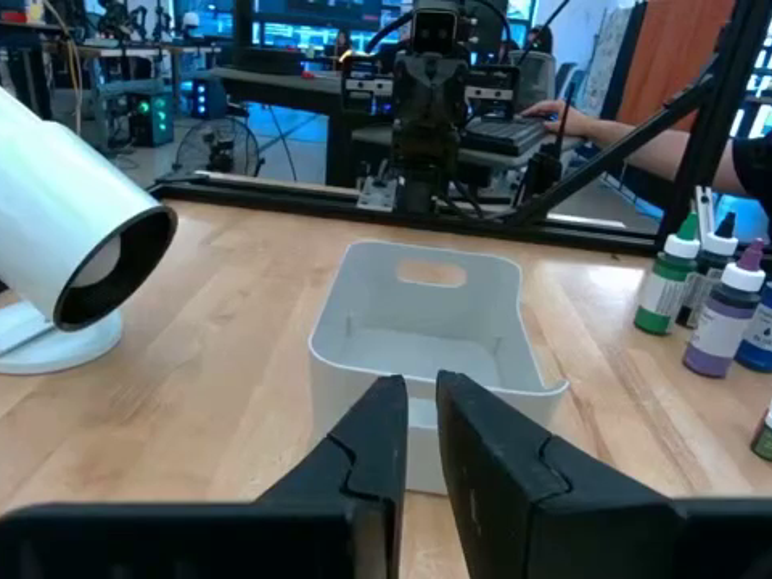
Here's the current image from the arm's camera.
The stand seen at x=16, y=344 sits thirty-seven centimetres from the gripper's fingertips.
Relative to the gripper, the white cylinder seen at x=55, y=214 is on the left.
Moving straight along its axis, the tool tip reaches the level of the white cylinder seen at x=55, y=214 after twenty-two centimetres.
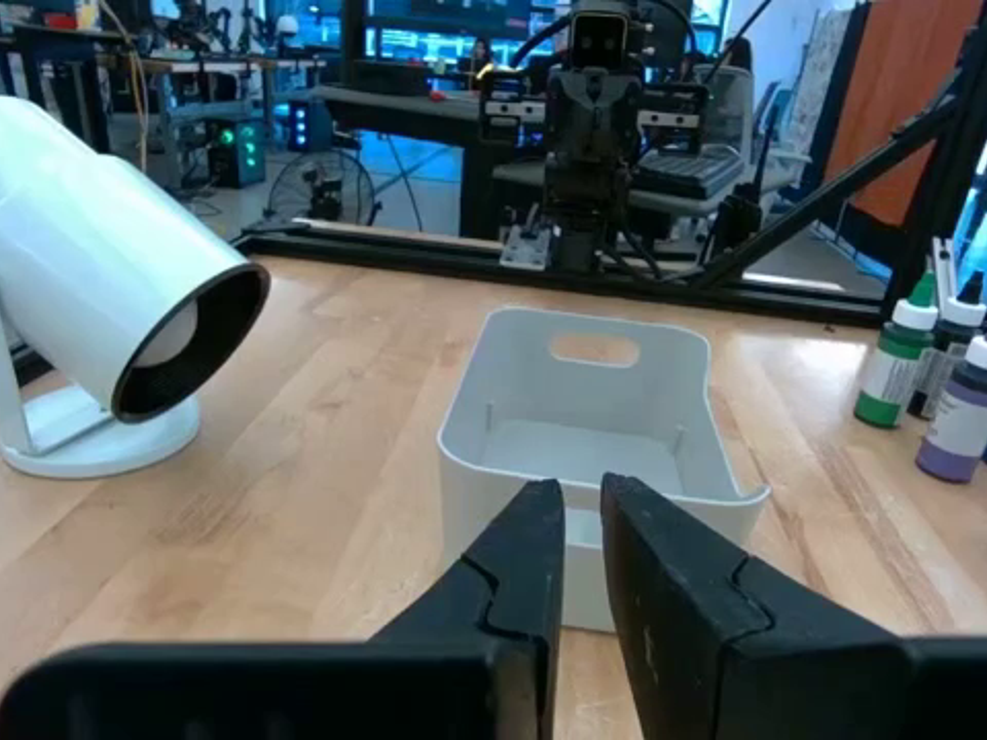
The stand seen at x=64, y=440 sits thirty-seven centimetres from the gripper's fingertips.
Relative to the gripper, the white cylinder seen at x=101, y=257 is on the left.
Moving straight along its axis, the tool tip reaches the level of the white cylinder seen at x=101, y=257 after twenty-two centimetres.
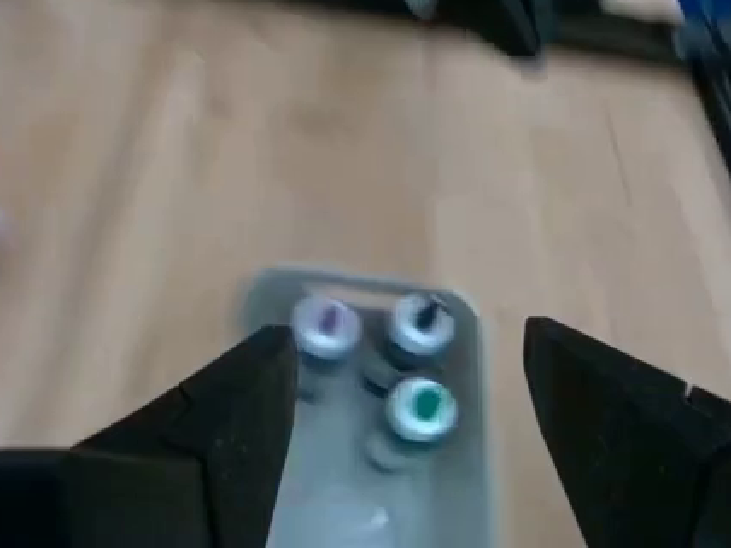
The grey tray seen at x=431, y=499 sits twenty-six centimetres from the gripper's fingertips.
